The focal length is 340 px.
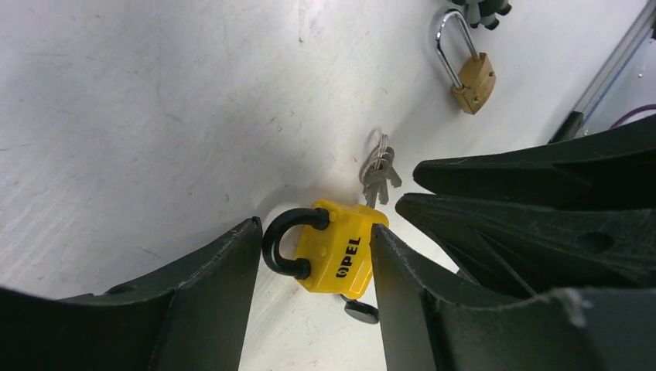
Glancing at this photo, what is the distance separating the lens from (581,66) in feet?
1.124

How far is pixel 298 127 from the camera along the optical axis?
14.9cm

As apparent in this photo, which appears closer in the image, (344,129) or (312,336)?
(344,129)

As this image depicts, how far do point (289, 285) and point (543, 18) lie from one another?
0.269 m

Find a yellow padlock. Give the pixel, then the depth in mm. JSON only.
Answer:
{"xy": [346, 250], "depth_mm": 163}

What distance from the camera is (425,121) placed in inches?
8.17

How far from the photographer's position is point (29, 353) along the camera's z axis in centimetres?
4.0

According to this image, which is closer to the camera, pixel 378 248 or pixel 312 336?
pixel 378 248

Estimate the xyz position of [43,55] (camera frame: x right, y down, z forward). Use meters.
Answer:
(-0.076, -0.036, 0.088)

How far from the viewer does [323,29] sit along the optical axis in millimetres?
138

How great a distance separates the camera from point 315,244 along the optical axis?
0.166 meters

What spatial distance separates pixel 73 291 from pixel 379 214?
135mm

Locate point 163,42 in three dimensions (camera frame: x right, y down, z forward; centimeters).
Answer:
(-5.1, -4.6, 10.5)

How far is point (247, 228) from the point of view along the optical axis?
13.1cm

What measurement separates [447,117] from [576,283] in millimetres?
128

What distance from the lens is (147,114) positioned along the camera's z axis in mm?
110

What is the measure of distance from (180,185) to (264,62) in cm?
5.6

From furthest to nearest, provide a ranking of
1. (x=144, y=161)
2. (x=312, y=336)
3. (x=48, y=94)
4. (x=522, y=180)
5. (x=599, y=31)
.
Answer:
(x=599, y=31)
(x=312, y=336)
(x=522, y=180)
(x=144, y=161)
(x=48, y=94)
